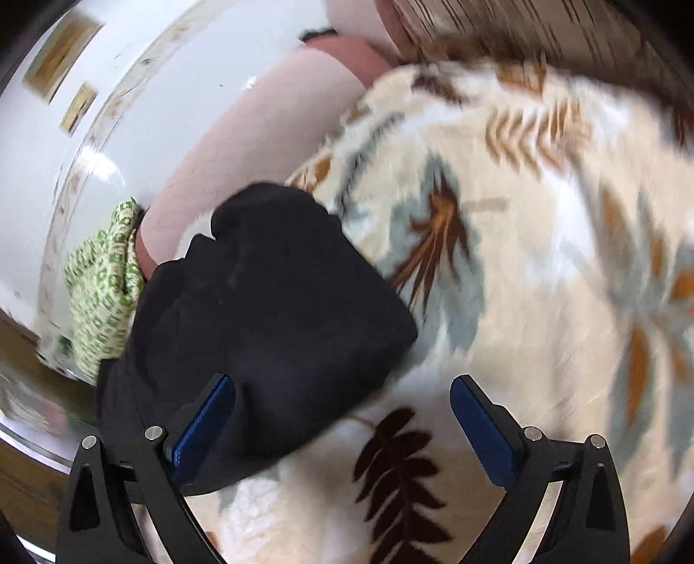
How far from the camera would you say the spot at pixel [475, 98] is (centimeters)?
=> About 24.0 centimeters from the camera.
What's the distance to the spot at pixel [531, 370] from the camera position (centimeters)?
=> Somewhere near 10.5 centimeters.
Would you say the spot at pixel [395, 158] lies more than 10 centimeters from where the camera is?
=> yes
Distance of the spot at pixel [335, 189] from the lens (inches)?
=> It's 12.5 inches away.
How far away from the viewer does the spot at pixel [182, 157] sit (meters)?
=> About 0.635 meters from the camera.
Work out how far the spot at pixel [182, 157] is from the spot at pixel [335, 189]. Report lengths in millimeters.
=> Approximately 659 millimeters.
